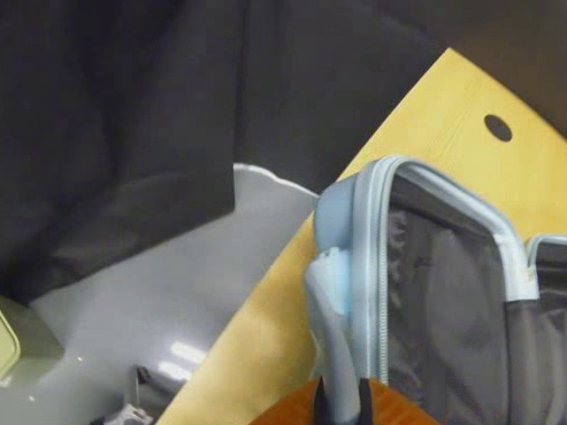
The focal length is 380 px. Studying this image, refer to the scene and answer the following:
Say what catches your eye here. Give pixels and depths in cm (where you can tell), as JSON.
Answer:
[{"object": "wooden tabletop", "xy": [457, 125], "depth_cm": 46.3}, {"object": "suitcase", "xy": [354, 275]}]

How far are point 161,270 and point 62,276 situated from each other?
253 millimetres

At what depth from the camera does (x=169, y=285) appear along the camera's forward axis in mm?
851

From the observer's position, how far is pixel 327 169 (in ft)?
3.327

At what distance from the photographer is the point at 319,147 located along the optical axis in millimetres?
946

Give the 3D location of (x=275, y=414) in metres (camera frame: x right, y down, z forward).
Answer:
(-0.006, 0.075, 0.105)

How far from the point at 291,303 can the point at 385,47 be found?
0.573 m

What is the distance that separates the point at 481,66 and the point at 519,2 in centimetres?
16.5

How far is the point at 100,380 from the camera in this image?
0.695 meters

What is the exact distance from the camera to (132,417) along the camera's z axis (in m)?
0.357

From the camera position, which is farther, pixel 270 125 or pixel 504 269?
pixel 270 125

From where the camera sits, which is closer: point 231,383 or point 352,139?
point 231,383

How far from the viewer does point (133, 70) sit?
0.534 meters

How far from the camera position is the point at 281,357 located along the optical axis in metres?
0.271

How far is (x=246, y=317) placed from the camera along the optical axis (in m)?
0.283

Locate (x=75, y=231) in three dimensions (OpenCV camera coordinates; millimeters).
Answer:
(-446, 37, 692)

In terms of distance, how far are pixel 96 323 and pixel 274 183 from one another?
0.658 meters
